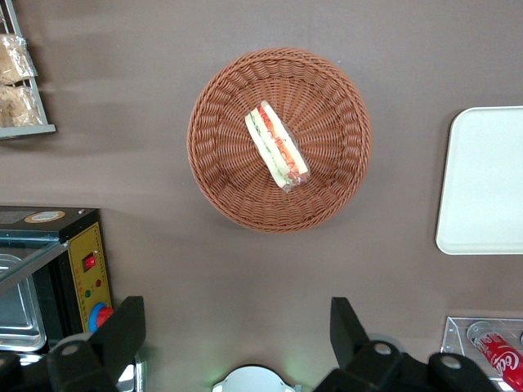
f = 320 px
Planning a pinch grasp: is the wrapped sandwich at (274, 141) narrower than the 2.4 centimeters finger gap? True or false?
False.
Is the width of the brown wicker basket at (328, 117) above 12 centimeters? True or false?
True.
